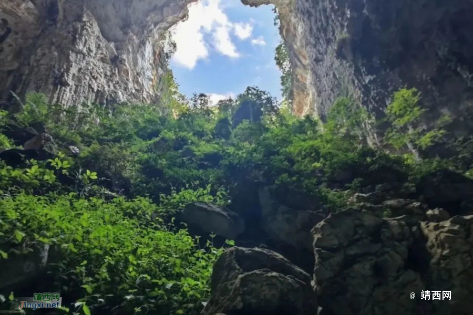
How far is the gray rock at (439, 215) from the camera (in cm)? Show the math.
Opposite edges: (427, 217), (448, 213)
Real span ≈ 31.3 cm
Span in pixels = sqrt((448 - 427)^2 + (217 - 213)^2) = 21 px
Focal length ≈ 340 px
Depth = focal length * real span / span in pixels = 340 * 31.3 / 21 = 506.8 cm
